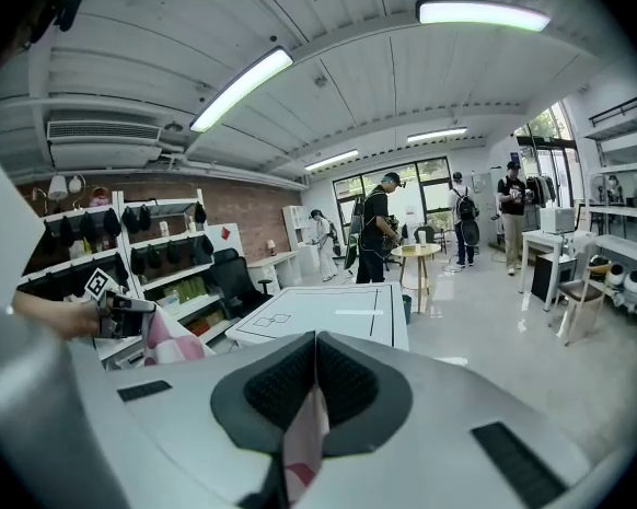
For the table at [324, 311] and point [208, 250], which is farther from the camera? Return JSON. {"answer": "point [208, 250]"}
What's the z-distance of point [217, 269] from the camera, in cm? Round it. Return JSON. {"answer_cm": 216}
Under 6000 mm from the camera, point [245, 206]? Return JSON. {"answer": true}
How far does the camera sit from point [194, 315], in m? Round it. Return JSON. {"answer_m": 2.28}
